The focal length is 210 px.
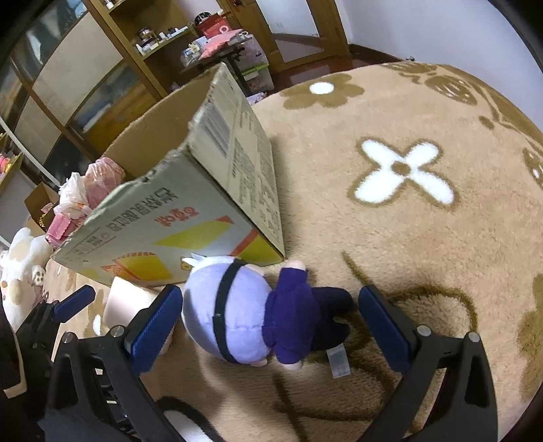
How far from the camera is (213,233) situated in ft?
0.366

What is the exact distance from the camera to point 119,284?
0.146 metres

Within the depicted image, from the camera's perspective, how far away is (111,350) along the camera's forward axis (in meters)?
0.049

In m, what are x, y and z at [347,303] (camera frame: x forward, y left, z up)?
(0.110, -0.044, -0.045)

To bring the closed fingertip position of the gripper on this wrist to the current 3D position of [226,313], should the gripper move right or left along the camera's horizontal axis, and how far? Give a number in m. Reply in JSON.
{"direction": "left", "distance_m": 0.024}

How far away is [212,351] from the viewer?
0.105 m

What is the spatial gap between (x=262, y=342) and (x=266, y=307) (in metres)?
0.021

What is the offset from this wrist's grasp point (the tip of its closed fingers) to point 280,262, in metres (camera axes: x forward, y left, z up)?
(0.024, -0.006, 0.009)

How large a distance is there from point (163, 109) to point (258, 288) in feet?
0.635

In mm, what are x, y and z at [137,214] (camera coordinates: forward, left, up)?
(89, 66, 6)

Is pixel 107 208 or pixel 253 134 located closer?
pixel 107 208

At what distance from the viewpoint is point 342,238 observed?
142mm

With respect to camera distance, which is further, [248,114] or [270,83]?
[270,83]

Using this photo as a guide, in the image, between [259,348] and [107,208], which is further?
[259,348]

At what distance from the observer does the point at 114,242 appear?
0.109m

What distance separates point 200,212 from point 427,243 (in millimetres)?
141

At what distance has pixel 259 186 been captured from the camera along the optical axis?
0.134m

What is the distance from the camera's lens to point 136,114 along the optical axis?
3.315 ft

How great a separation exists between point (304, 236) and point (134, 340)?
129mm

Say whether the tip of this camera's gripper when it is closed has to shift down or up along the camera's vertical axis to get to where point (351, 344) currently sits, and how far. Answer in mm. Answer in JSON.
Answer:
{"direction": "down", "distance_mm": 35}

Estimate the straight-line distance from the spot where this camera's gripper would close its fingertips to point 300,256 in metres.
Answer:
0.032

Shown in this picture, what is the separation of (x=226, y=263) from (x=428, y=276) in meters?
0.130

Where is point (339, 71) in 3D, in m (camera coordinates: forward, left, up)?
(1.217, -0.528, 1.181)

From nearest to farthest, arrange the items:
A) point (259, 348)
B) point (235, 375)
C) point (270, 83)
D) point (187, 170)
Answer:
1. point (187, 170)
2. point (259, 348)
3. point (235, 375)
4. point (270, 83)

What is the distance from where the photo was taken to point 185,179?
0.077 meters

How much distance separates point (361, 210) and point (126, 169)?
278 mm

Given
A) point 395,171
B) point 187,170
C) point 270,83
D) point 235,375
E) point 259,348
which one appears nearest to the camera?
point 187,170
